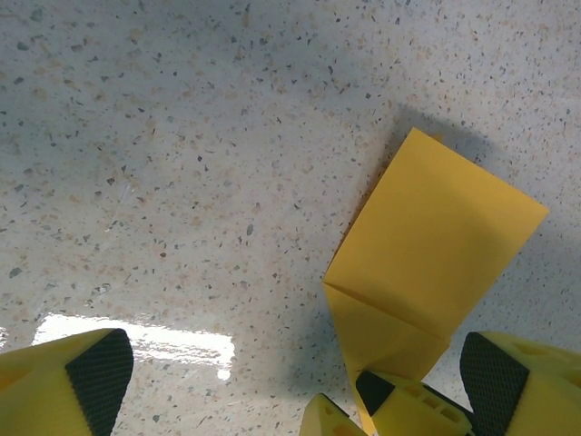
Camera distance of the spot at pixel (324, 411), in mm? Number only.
176
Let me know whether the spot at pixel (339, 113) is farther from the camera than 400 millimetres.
no
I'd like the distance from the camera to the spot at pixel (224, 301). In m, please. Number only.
0.176
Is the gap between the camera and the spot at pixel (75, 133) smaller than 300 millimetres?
yes
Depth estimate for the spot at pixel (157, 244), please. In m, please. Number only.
0.155
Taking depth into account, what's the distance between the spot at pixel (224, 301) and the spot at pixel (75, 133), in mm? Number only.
98
